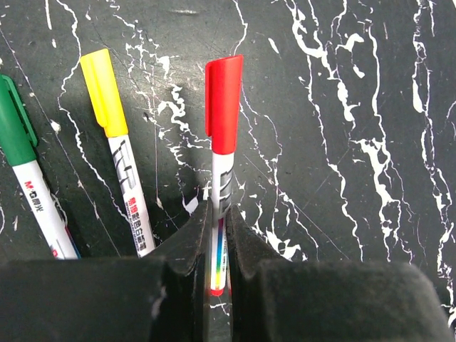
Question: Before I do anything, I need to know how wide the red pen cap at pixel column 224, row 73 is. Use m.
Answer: 0.014m.

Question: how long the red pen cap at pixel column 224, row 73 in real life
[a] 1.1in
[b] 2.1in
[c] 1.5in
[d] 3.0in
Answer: c

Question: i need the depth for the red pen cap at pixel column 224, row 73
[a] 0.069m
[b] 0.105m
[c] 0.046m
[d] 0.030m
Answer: b

